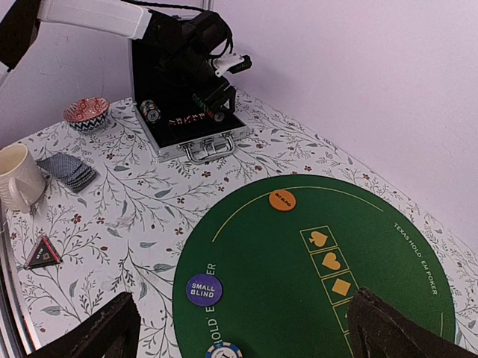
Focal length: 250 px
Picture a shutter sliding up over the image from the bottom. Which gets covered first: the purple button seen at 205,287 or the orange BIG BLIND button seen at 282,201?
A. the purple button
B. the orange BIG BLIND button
A

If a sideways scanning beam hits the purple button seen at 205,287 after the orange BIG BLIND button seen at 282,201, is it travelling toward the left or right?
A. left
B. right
A

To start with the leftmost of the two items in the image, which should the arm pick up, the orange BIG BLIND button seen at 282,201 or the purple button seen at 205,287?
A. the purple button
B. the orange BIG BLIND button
A

